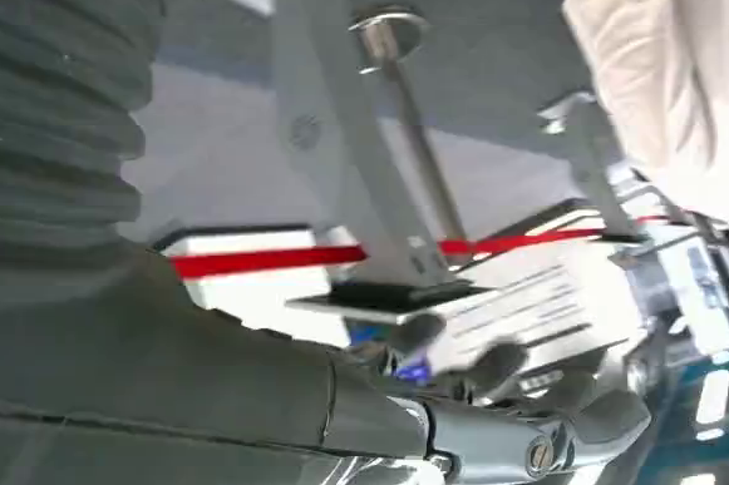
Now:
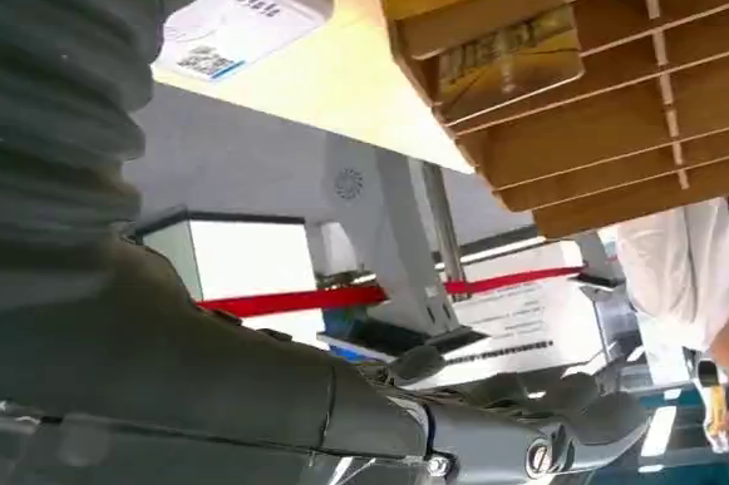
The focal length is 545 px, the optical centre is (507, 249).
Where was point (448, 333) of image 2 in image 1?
[440, 286]
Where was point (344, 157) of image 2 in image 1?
[296, 104]
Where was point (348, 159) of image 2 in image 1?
[300, 106]
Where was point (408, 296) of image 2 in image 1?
[390, 248]
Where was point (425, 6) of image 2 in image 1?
out of view
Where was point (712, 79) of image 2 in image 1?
out of view
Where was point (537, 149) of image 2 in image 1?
out of view
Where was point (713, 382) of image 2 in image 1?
out of view
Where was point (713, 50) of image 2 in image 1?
out of view
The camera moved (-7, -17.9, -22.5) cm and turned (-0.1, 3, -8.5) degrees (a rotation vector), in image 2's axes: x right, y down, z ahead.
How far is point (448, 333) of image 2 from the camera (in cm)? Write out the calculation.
Same point in image 1: (440, 286)
Lens distortion: small
With the camera's turn undone = (440, 286) rotated by (0.1, -3, 8.5) degrees = (406, 273)
Shift in y = 273 - 333 = -60 px
Pixels from centre = 273 - 249 = 24 px
Depth = (focal length × move down - pixels from centre × move ahead) / shift = (545 × (-17.9) - 24 × (-22.5)) / (-60) = (-9755.5 - (-540)) / (-60) = -9215.5 / (-60) = 153.6 cm
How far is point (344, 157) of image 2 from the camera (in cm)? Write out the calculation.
Same point in image 1: (296, 104)
Lens distortion: small
With the camera's turn undone = (296, 104) rotated by (0.1, -3, 8.5) degrees = (287, 68)
Shift in y = 68 - 157 = -89 px
Pixels from centre = 68 - 249 = -181 px
Depth = (focal length × move down - pixels from centre × move ahead) / shift = (545 × (-17.9) - (-181) × (-22.5)) / (-89) = (-9755.5 - 4072.5) / (-89) = -13828 / (-89) = 155.4 cm
